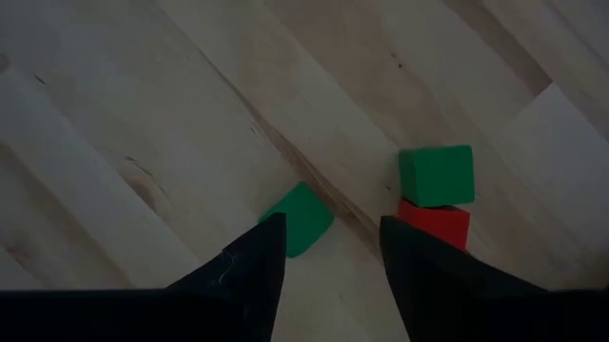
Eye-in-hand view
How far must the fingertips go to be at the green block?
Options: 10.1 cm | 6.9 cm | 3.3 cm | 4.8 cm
6.9 cm

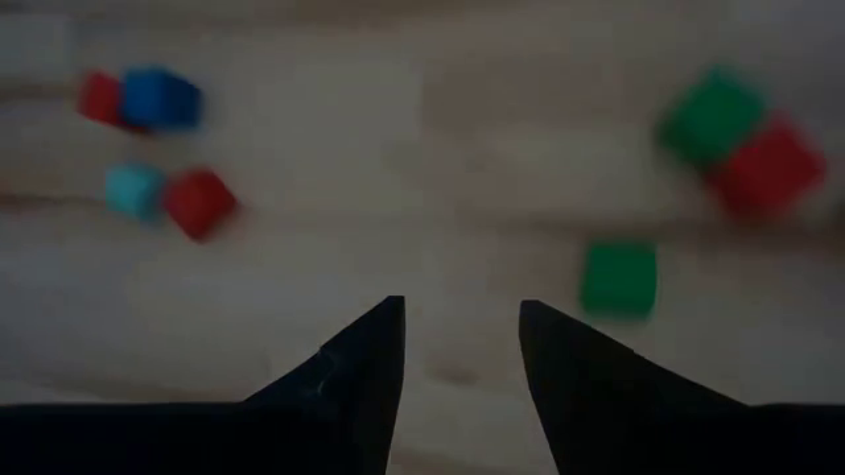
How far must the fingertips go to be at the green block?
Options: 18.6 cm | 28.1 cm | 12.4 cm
12.4 cm

